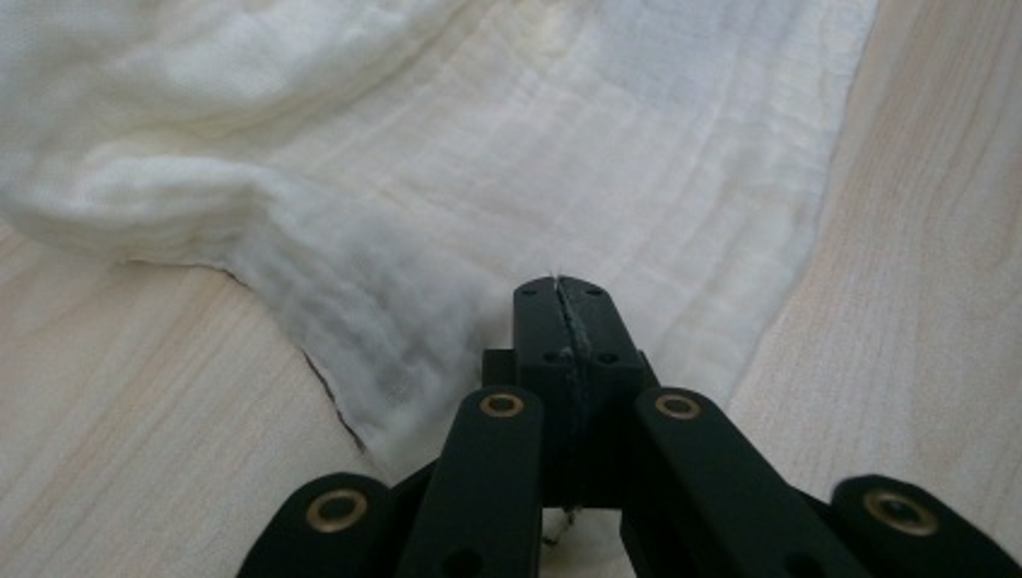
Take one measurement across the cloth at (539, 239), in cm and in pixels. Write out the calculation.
Physical span ≈ 18.3 cm
Edge pixels: (39, 239), (813, 239)
Span in pixels = 813 − 39 = 774 px
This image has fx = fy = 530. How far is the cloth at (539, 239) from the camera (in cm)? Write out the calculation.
Distance from the camera = focal length × physical span ÷ span in pixels = 530 × 18.3 ÷ 774 = 12.5 cm
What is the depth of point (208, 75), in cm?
13.5
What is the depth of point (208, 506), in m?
0.103
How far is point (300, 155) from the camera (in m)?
0.133
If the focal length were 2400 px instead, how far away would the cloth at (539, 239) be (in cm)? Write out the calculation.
Distance from the camera = focal length × physical span ÷ span in pixels = 2400 × 18.3 ÷ 774 = 56.7 cm
